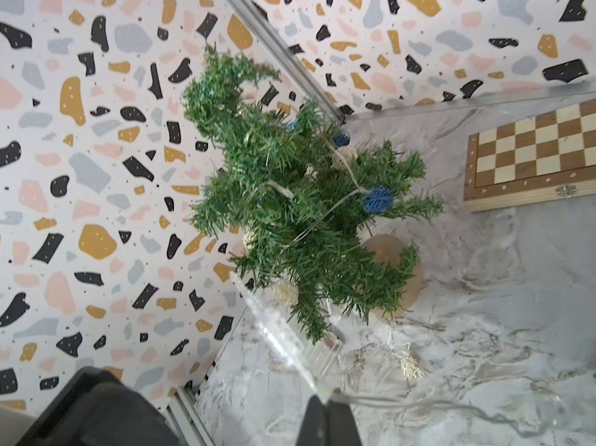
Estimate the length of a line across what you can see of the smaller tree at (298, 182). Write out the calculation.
True size ≈ 19.3 cm
Endpoints: (243, 275), (335, 122)
Size in the image = √((335 − 243)² + (275 − 122)²) = 179 px
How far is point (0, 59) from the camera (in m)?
0.532
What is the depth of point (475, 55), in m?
0.579
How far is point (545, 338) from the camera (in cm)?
36.9
